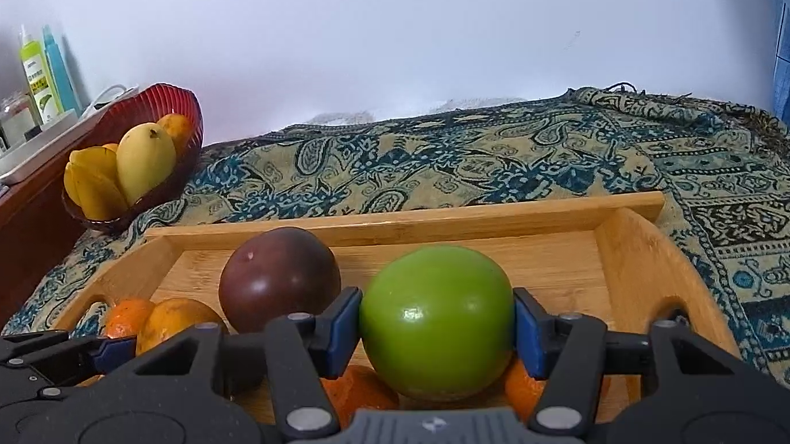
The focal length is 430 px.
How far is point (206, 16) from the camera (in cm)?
53.4
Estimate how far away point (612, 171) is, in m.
0.301
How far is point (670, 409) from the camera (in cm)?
5.4
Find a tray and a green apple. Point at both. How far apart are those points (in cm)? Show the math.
Tray: pixel (592, 256), depth ≈ 21.7 cm
Green apple: pixel (436, 315), depth ≈ 11.4 cm
Gap in the image plane ≈ 8.3 cm
Depth gap = 21.7 - 11.4 = 10.3 cm
Distance = √(gap in the image plane² + depth gap²) = √(8.3² + 10.3²) = 13.2 cm
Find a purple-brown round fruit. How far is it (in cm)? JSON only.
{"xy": [283, 271], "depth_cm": 18.9}
